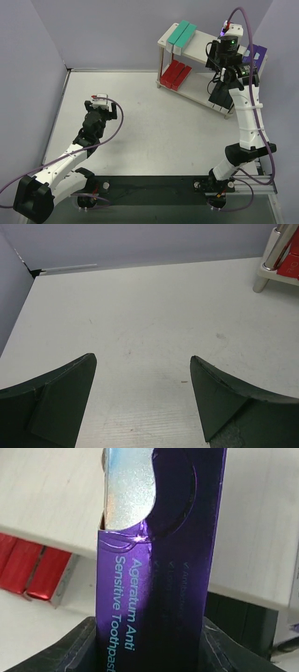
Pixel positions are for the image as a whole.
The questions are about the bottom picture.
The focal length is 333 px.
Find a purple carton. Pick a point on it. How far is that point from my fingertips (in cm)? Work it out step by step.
Where the fingertips would meet: at (139, 614), depth ~ 14.9 cm
Purple carton: at (162, 540), depth ~ 11.0 cm
Forward = object depth - fingertip depth = 11.0 - 14.9 = -3.9 cm
Right of the fingertips ~ 0.8 cm
Down from the fingertips ~ -2.9 cm
Straight-line distance = sqrt(forward**2 + right**2 + down**2) = sqrt((-3.9)**2 + 0.8**2 + (-2.9)**2) = 4.9 cm
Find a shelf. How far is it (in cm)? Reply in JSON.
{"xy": [43, 464], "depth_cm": 25.0}
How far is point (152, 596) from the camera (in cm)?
11.5
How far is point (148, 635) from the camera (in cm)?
11.7
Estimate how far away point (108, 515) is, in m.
0.11
